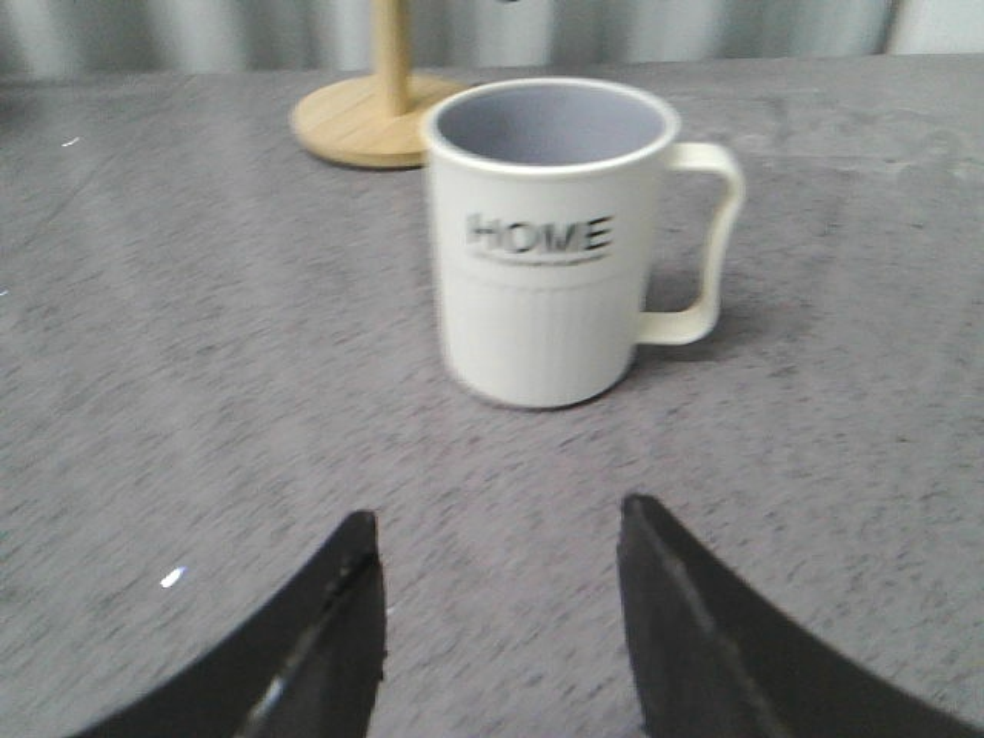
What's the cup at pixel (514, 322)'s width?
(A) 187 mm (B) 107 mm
B
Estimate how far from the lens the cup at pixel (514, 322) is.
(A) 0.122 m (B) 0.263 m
B
